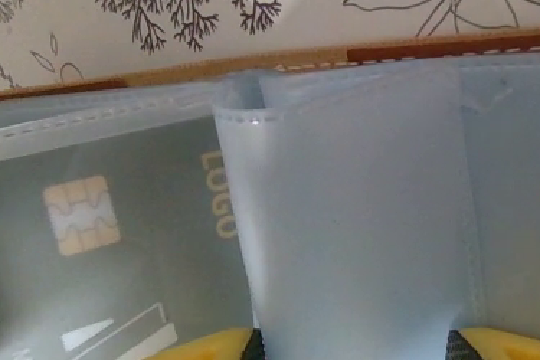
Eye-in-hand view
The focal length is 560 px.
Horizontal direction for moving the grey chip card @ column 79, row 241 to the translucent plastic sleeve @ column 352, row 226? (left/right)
right

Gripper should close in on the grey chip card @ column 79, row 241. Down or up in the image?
up

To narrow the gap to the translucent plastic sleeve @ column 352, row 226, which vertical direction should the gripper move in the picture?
up

